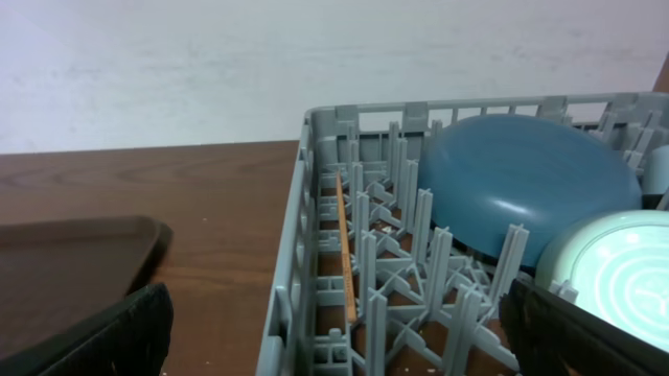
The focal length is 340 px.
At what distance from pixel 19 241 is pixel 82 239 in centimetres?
7.3

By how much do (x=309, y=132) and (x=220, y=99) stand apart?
260mm

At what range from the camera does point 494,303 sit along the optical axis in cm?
26.8

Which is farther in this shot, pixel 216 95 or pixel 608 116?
pixel 216 95

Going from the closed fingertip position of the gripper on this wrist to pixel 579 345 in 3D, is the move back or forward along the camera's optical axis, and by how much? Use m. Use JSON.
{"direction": "back", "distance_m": 0.031}

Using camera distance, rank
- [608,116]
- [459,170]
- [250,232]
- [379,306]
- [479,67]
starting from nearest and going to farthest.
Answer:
[379,306] < [459,170] < [250,232] < [608,116] < [479,67]

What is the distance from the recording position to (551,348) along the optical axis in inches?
2.77

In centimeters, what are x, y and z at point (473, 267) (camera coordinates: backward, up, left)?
(-30.2, -7.3, -12.6)

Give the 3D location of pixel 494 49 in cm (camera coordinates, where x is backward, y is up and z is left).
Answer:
(-54.2, 22.1, -26.3)

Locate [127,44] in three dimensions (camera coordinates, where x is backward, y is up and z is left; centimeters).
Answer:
(-54.2, 22.9, 33.0)

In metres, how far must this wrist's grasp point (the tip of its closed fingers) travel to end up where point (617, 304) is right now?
0.194

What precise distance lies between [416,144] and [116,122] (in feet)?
1.729

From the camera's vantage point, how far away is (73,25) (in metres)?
0.528

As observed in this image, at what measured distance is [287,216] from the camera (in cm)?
24.5

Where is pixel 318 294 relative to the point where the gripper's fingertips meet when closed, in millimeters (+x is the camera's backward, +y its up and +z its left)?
(-194, -57, 11)

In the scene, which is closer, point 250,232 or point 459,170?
point 459,170

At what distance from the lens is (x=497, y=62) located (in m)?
0.551

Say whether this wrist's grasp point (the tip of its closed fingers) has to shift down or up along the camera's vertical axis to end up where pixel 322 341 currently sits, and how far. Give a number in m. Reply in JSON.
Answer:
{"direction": "down", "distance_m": 0.079}

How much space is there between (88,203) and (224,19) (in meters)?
0.336

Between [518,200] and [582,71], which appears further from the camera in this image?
[582,71]

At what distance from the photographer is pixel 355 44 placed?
1.773 ft

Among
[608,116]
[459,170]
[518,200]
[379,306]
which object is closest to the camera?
[379,306]

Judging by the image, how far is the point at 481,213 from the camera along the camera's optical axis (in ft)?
0.893

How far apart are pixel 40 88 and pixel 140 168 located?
0.778 feet

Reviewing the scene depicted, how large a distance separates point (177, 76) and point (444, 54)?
44.4cm

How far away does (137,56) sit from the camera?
21.72 inches

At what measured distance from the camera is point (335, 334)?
0.808 ft
